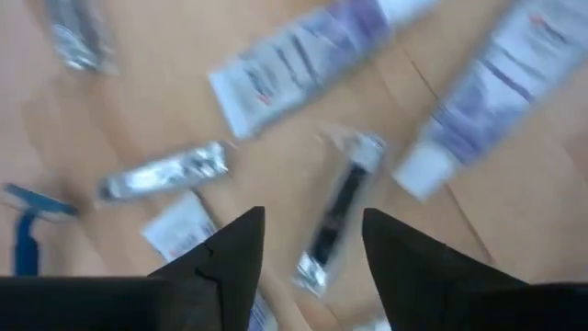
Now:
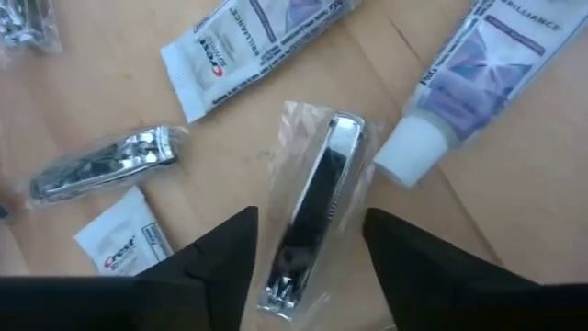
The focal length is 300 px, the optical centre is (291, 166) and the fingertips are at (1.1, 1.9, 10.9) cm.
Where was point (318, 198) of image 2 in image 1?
[343, 203]
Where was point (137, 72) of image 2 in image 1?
[188, 92]
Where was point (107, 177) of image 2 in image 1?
[170, 185]
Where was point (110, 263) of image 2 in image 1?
[175, 253]
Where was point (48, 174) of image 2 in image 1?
[116, 182]
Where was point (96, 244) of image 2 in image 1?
[161, 237]
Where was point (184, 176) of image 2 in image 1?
[231, 182]
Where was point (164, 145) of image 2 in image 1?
[217, 160]
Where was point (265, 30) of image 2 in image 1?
[306, 67]
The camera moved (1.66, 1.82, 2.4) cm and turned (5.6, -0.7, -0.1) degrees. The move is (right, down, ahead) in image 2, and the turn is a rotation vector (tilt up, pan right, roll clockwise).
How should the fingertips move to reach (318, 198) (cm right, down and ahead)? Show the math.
Match in image 1: (343, 203)
Lens distortion: small
Corrected for the turn = (343, 203) rotated by (-5.6, 0.7, 0.1) degrees = (348, 233)
Parallax in y = 233 − 198 = 35 px
Pixels from centre = 233 − 166 = 67 px
Depth = (focal length × move down − pixels from centre × move ahead) ÷ parallax = (300 × 1.82 − 67 × 2.4) ÷ 35 = (546 − 160.8) ÷ 35 = 385.2 ÷ 35 = 11.0 cm
Right of the camera = (x − centre x) × depth ÷ focal length = (318 − 291) × 11.0 ÷ 300 = 1.0 cm
Down from the camera = (y − centre y) × depth ÷ focal length = (198 − 166) × 11.0 ÷ 300 = 1.2 cm
From the fingertips = (right, down, depth) − fingertips = (1.0, 1.2, 11.0) − (1.1, 1.9, 10.9) = (-0.1, -0.7, 0.1) cm
Between the fingers? yes
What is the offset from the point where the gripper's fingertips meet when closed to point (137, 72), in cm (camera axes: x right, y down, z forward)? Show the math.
Match in image 1: (188, 92)
Lens distortion: small
Corrected for the turn = (188, 92) rotated by (-5.6, 0.7, 0.1) degrees = (194, 123)
Parallax in x = 194 − 137 = 57 px
Pixels from centre = 194 − 291 = -97 px
Depth = (focal length × move right − pixels from centre × move ahead) ÷ parallax = (300 × 1.66 − (-97) × 2.4) ÷ 57 = (498 − (-232.8)) ÷ 57 = 730.8 ÷ 57 = 12.8 cm
Right of the camera = (x − centre x) × depth ÷ focal length = (137 − 291) × 12.8 ÷ 300 = -6.6 cm
Down from the camera = (y − centre y) × depth ÷ focal length = (72 − 166) × 12.8 ÷ 300 = -4.0 cm
From the fingertips = (right, down, depth) − fingertips = (-6.6, -4.0, 12.8) − (1.1, 1.9, 10.9) = (-7.7, -5.9, 1.9) cm
Between the fingers? no
